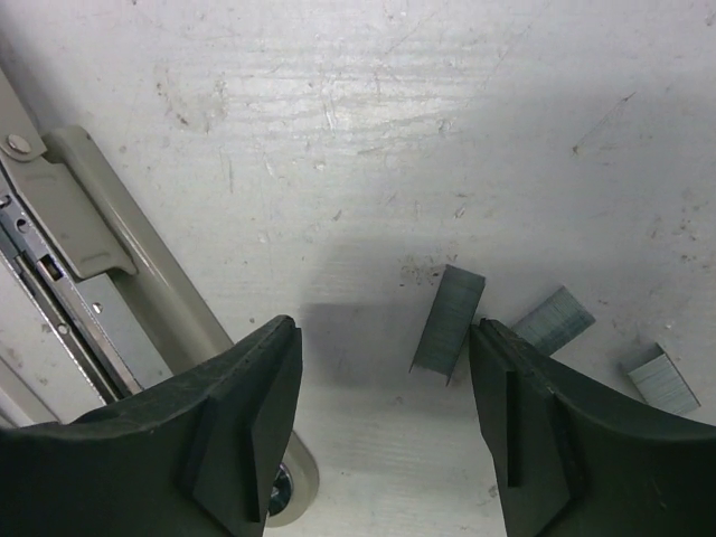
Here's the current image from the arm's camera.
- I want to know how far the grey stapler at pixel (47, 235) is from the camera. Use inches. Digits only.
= 5.6
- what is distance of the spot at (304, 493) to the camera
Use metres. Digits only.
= 0.174
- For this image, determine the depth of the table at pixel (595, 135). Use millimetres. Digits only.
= 128
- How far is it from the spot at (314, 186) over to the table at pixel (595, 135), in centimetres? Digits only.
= 8.2
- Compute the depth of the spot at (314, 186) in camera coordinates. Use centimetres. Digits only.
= 14.9
